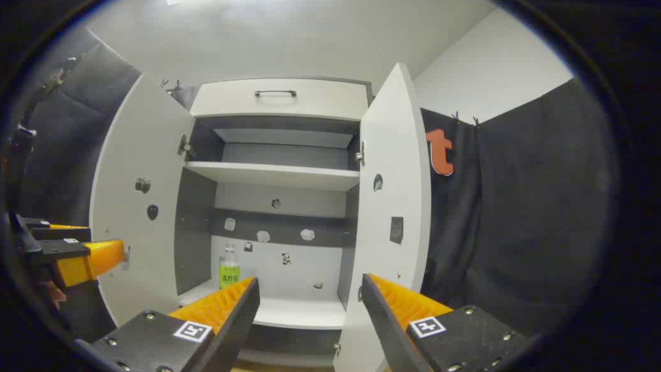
- the surface at x=333, y=184 distance from the surface at x=395, y=320: 537mm.
- the surface at x=365, y=207 distance from the surface at x=398, y=95: 252mm.
- the surface at x=453, y=252 distance from the surface at x=445, y=154: 583mm.
- the surface at x=395, y=320 depth (from camera): 80mm.
- camera depth of the surface at x=398, y=95: 282mm.
- the surface at x=453, y=252 or the surface at x=333, y=184 nearer camera: The surface at x=333, y=184.
- the surface at x=445, y=154 depth (from camera): 965mm.
